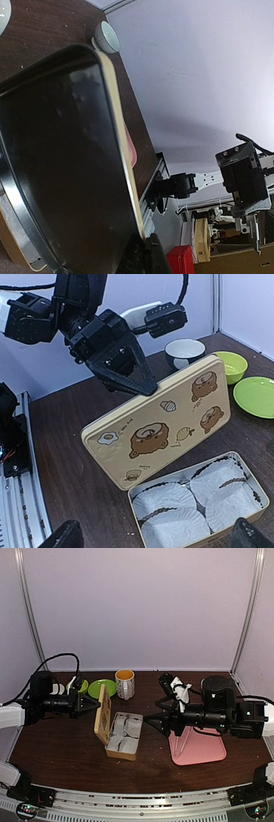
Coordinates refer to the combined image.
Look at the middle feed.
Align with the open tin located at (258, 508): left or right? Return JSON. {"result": "right"}
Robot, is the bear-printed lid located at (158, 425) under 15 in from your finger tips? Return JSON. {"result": true}
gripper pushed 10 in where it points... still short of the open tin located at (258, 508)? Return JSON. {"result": false}
